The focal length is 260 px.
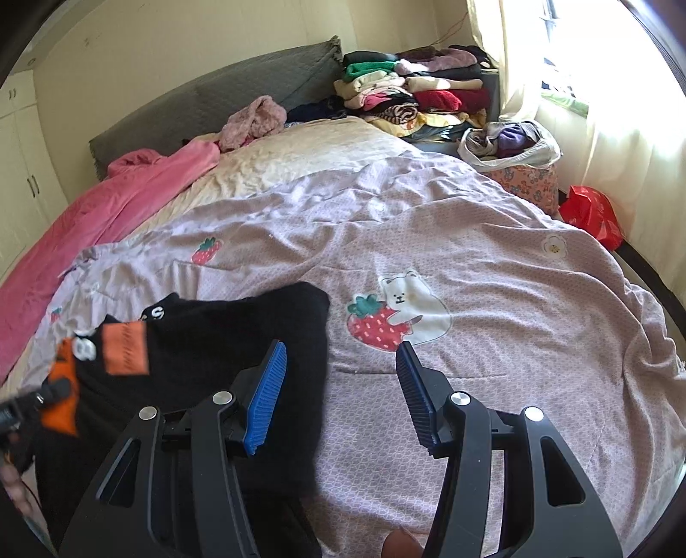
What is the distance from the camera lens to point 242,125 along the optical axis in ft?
4.028

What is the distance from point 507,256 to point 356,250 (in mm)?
177

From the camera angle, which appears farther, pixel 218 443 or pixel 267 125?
pixel 267 125

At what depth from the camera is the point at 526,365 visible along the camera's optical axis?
16.6 cm

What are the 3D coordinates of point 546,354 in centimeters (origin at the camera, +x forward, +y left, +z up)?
(16.7, -17.4, -6.1)

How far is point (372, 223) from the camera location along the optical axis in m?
0.336

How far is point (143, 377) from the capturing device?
202 mm

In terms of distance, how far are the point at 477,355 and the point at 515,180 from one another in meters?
1.179

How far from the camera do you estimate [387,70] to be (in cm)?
116.9

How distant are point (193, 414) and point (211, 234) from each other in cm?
40.2

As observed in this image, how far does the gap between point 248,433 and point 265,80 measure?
200.1 cm

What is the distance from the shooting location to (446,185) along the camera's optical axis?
38.8cm

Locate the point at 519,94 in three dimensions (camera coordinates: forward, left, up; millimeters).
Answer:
(928, -1000, 1050)

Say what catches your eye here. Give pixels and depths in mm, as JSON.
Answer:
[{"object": "lilac bedspread", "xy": [493, 266], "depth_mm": 248}]

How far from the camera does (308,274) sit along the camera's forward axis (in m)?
0.284

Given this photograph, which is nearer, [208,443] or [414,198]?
[208,443]

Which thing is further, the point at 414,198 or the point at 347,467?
the point at 414,198

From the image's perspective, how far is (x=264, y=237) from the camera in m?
0.344
